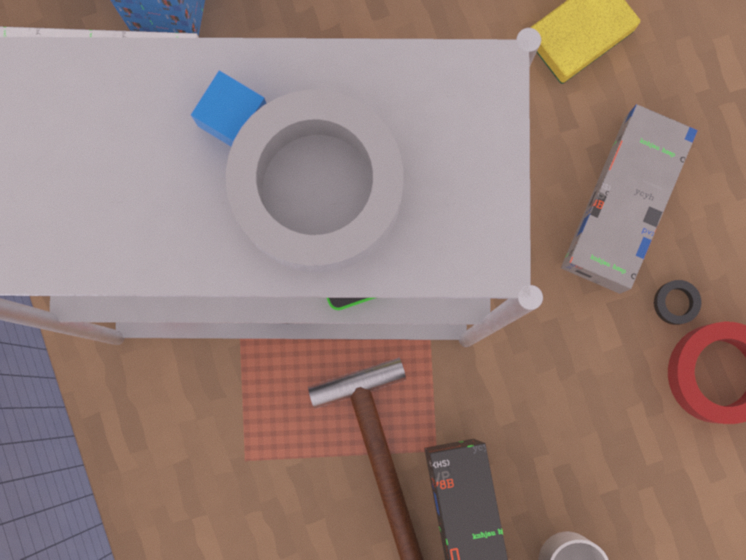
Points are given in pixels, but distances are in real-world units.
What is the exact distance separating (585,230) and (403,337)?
0.783ft

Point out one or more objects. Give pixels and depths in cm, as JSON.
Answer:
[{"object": "hammer", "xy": [375, 442], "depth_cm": 140.7}, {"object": "box", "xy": [629, 199], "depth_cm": 139.3}]

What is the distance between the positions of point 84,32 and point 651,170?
0.632 metres

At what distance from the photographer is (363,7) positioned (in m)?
1.482

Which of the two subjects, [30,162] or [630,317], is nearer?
[30,162]

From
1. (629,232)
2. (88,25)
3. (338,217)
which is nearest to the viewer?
(338,217)

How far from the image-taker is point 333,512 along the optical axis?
1.425 m

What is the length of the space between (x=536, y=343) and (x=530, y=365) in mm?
26

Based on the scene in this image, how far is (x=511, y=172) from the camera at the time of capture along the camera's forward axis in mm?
858

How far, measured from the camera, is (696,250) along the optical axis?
57.22 inches

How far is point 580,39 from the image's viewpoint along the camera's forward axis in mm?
1437

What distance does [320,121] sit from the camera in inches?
32.22

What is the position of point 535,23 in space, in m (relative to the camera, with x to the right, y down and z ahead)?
(0.188, -0.295, 1.441)

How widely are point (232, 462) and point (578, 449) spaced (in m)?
0.397

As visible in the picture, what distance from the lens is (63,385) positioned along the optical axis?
1439 mm

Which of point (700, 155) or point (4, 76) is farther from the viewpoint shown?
point (700, 155)

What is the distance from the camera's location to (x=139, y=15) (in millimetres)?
1399

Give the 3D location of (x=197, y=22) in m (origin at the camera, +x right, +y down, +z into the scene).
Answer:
(-0.205, -0.299, 1.455)
